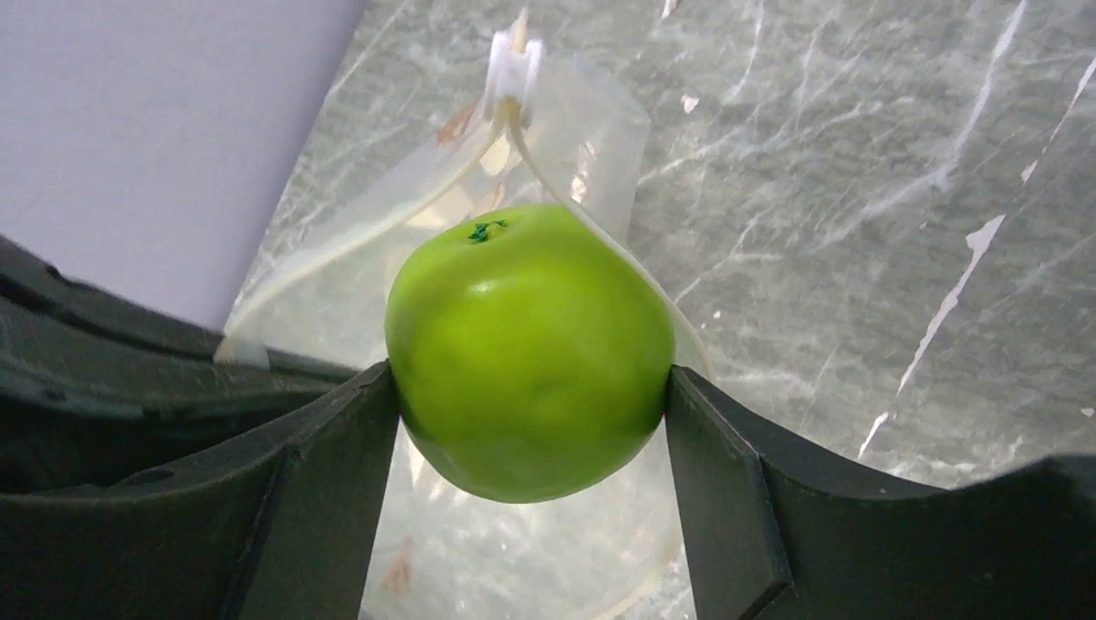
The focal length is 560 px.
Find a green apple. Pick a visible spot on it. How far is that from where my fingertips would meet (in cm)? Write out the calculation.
Where the fingertips would meet: at (536, 378), depth ~ 14.9 cm
Green apple: at (530, 328), depth ~ 12.0 cm
Ahead = object depth - fingertip depth = 12.0 - 14.9 = -2.9 cm
Right of the fingertips ~ 0.0 cm
Down from the fingertips ~ -1.4 cm
Straight-line distance = sqrt(ahead**2 + right**2 + down**2) = sqrt((-2.9)**2 + 0.0**2 + (-1.4)**2) = 3.2 cm
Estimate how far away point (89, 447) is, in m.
0.093
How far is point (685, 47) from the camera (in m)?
0.362
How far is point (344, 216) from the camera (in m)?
0.475
